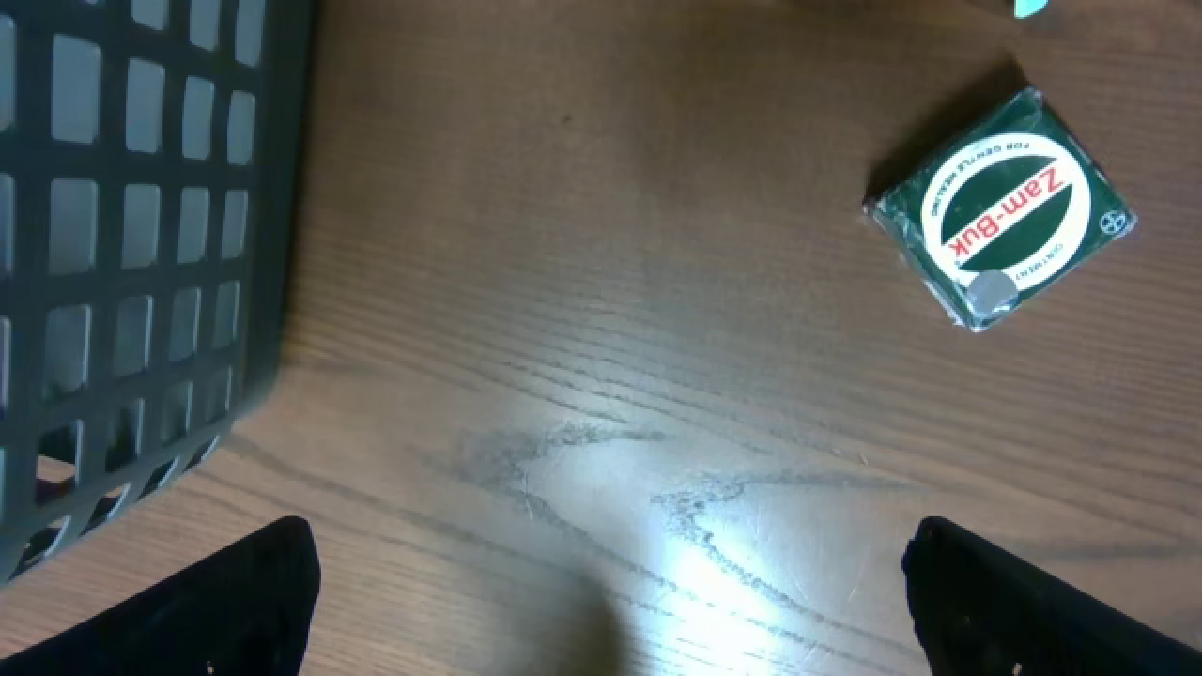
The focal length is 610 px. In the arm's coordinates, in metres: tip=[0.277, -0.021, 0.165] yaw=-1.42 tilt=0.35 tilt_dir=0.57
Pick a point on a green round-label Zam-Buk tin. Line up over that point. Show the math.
Green round-label Zam-Buk tin: pixel (1007, 209)
Going straight down, the gripper lands at: (662, 360)
Offset right in the image ≈ 0.123 m
Offset up in the image ≈ 0.063 m
Image right, in the arm's axes = (cos(yaw), sin(yaw)) = (cos(-1.42), sin(-1.42)) = (0.150, -0.989)
Image up, in the arm's axes = (-sin(yaw), cos(yaw)) = (0.989, 0.150)
Move = offset right × image right + offset up × image up = 0.123 × (0.150, -0.989) + 0.063 × (0.989, 0.150) = (0.081, -0.112) m
New position = tip + move = (0.277, -0.021) + (0.081, -0.112) = (0.358, -0.133) m
Distance to move = √(0.081² + (-0.112)²) = 0.138 m
Lined up before moving (within 0.02 m)? 0.138 ≥ 0.02, so no
